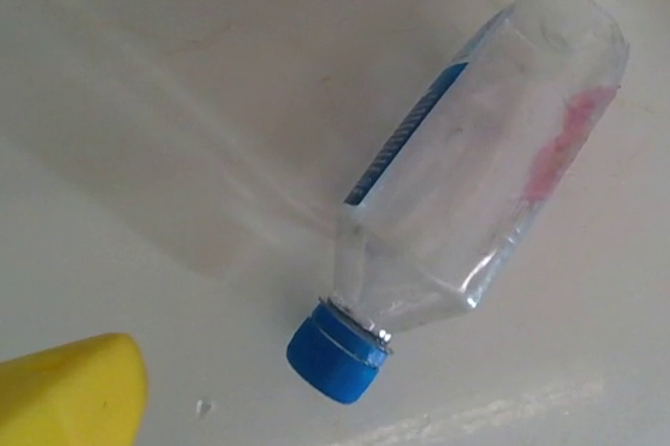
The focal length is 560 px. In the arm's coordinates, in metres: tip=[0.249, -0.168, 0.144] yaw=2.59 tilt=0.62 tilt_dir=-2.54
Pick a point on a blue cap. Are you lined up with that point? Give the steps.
Blue cap: pixel (333, 353)
Going straight down, the gripper lands at: (328, 291)
Error right in the picture: about 0.001 m
Error up in the picture: about -0.018 m
Picture right, in the arm's axes = (cos(yaw), sin(yaw)) = (cos(2.59), sin(2.59)) = (-0.852, 0.524)
Picture up, in the arm's axes = (-sin(yaw), cos(yaw)) = (-0.524, -0.852)
Move = error right * picture right + error up * picture up = 0.001 * (-0.852, 0.524) + (-0.018) * (-0.524, -0.852) = (0.009, 0.016) m
New position = tip + move = (0.249, -0.168) + (0.009, 0.016) = (0.258, -0.152) m
Distance to move = sqrt(0.009^2 + 0.016^2) = 0.018 m
Lined up (within 0.02 m)? 0.018 < 0.02, so yes
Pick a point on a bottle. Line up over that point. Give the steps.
Bottle: pixel (436, 213)
Going straight down, the gripper lands at: (328, 291)
Error right in the picture: about 0.033 m
Error up in the picture: about 0.026 m
Picture right, in the arm's axes = (cos(yaw), sin(yaw)) = (cos(2.59), sin(2.59)) = (-0.852, 0.524)
Picture up, in the arm's axes = (-sin(yaw), cos(yaw)) = (-0.524, -0.852)
Move = error right * picture right + error up * picture up = 0.033 * (-0.852, 0.524) + 0.026 * (-0.524, -0.852) = (-0.042, -0.005) m
New position = tip + move = (0.249, -0.168) + (-0.042, -0.005) = (0.207, -0.173) m
Distance to move = sqrt((-0.042)^2 + (-0.005)^2) = 0.042 m
Already lined up (within 0.02 m)? 0.042 >= 0.02, so no
